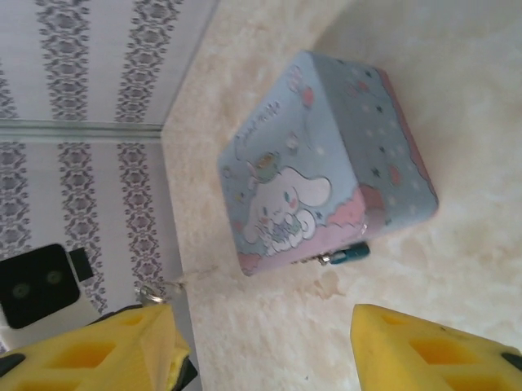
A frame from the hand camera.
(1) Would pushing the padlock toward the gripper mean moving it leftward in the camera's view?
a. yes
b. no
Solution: a
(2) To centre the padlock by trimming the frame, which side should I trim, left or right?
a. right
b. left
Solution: b
